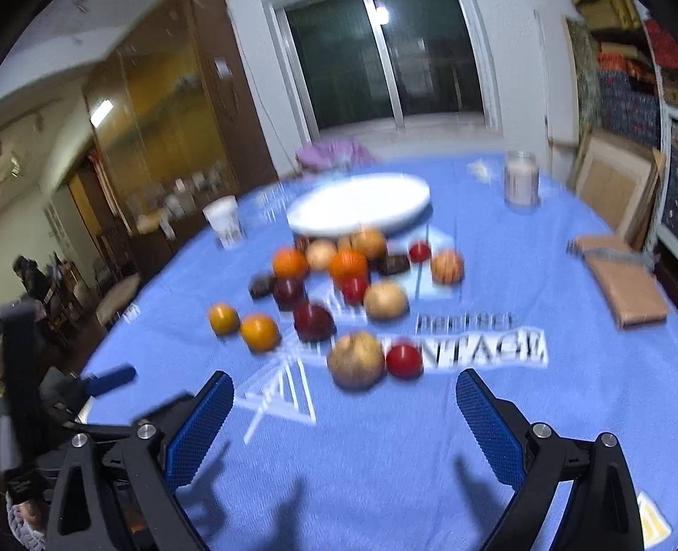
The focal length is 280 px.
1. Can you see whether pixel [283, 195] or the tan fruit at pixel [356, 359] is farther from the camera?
pixel [283, 195]
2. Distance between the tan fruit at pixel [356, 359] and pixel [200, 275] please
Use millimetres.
388 mm
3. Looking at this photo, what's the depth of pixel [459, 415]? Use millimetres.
169 mm
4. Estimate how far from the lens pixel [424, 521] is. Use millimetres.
111 mm
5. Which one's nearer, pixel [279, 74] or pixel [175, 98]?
pixel [175, 98]
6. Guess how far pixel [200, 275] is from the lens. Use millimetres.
471 mm
